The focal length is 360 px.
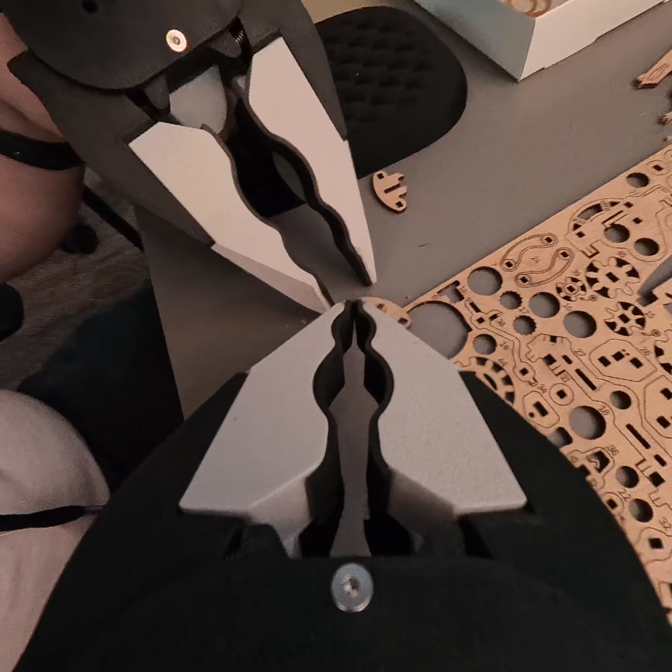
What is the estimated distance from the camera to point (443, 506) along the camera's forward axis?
0.208 feet

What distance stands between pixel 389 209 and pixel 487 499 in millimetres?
168

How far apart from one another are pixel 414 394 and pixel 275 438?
34 mm

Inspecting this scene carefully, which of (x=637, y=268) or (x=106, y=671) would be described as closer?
(x=106, y=671)

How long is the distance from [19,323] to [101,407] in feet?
0.495

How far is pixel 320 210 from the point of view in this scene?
0.526 ft

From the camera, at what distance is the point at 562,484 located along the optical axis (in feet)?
0.214

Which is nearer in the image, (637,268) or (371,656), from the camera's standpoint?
(371,656)

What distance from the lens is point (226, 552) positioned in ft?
0.197

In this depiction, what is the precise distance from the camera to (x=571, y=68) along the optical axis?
21.0cm

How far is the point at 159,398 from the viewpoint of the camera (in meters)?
0.329

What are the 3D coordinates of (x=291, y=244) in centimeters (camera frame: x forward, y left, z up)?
(20.3, 2.4, 5.1)

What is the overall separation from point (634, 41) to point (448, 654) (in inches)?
12.65

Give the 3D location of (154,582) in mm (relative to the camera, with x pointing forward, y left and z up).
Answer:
(56, 27, -37)

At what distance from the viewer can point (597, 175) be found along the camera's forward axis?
0.180 meters

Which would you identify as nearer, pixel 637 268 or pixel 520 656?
pixel 520 656

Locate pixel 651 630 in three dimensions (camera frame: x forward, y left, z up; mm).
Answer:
(47, -43, -40)

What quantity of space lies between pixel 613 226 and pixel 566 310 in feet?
0.180

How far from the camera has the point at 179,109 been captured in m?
0.147

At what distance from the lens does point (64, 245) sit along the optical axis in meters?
1.220

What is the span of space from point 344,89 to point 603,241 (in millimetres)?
166
